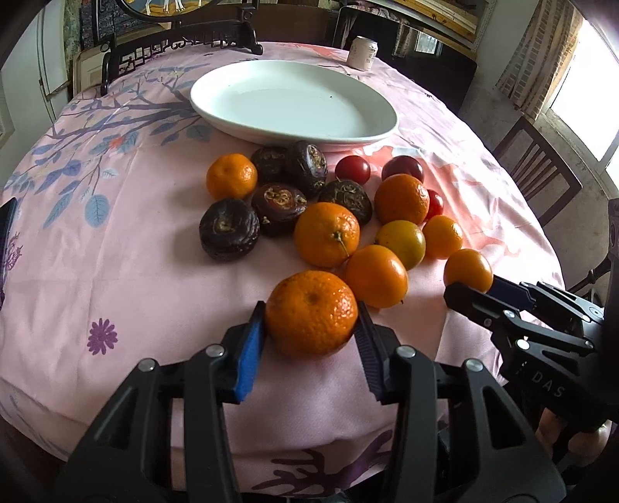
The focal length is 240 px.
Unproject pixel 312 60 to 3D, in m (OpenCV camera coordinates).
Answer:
(0.007, -0.430, 0.432)

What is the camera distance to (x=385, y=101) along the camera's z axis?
274 mm

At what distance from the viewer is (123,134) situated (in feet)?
0.65

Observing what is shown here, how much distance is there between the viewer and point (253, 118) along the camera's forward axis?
0.23m

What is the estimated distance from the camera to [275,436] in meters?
0.09

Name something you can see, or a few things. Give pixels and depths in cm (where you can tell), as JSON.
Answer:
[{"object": "phone", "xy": [6, 226]}, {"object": "orange", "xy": [402, 199], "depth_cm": 16.2}, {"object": "red fruit", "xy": [436, 203], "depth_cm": 18.4}]

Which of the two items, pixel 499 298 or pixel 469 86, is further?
pixel 469 86

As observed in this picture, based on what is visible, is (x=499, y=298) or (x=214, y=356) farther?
(x=499, y=298)

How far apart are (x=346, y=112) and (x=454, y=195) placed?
0.17 meters

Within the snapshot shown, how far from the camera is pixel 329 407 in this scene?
102 mm

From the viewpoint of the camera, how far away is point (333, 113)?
270mm

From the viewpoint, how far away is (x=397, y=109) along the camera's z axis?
1.110 feet

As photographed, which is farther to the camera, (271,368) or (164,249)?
(164,249)

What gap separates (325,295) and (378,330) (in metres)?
0.03

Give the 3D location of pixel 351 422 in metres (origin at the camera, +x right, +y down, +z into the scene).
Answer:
(0.022, 0.092, 0.097)

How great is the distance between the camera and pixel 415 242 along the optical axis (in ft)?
0.48

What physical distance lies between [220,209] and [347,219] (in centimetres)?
8.0

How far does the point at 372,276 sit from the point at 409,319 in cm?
4.8
